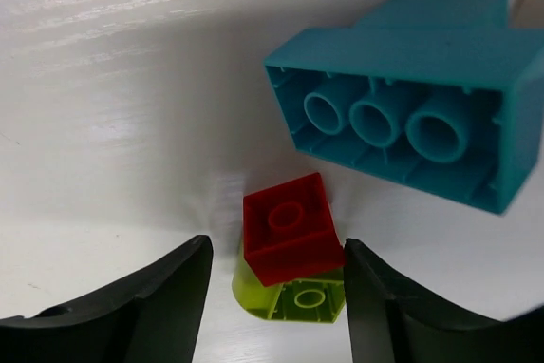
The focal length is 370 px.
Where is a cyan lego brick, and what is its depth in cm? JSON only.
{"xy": [432, 110], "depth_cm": 7.5}
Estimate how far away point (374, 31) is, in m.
0.091
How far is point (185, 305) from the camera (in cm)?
11.5
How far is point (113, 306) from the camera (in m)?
0.077
